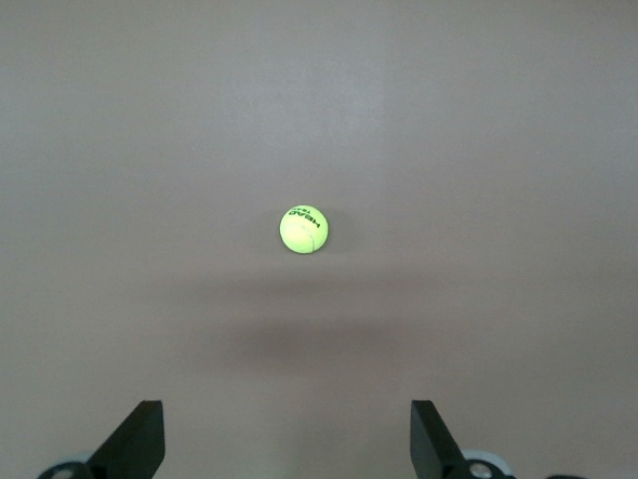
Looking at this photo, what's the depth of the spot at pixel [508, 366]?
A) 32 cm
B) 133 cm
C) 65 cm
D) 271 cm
C) 65 cm
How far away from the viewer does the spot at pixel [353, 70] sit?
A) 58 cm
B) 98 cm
A) 58 cm
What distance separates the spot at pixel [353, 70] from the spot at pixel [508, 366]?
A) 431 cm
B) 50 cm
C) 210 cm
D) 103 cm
B) 50 cm
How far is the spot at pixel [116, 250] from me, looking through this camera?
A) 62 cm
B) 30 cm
A) 62 cm
